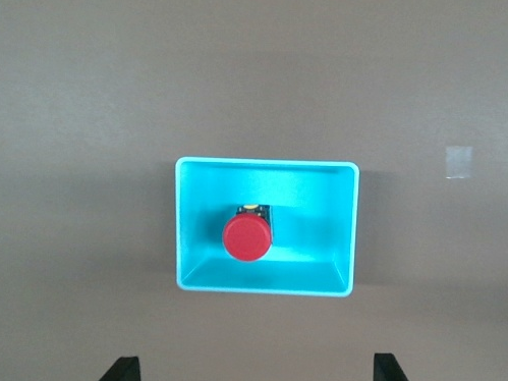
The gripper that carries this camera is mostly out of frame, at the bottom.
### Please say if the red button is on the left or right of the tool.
left

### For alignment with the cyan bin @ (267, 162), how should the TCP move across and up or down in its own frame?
left 0.003 metres and up 0.090 metres

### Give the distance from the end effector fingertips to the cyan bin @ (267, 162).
0.177 metres

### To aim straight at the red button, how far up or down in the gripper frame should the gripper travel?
up 0.032 metres

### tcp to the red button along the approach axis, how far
0.147 metres

